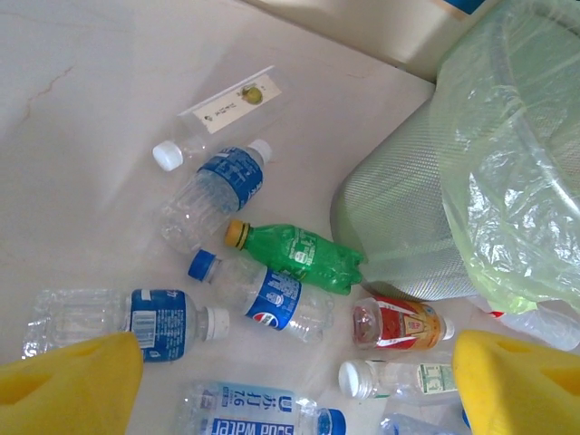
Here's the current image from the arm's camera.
From the hand's current position, the bin @ (400, 226) is to the right.
Only counting the approach direction, the green bottle @ (298, 256) is forward of the fingertip plane by 26 cm.
Moving straight along its axis, the tool tip reaches the level of the bin @ (400, 226) after 26 cm.
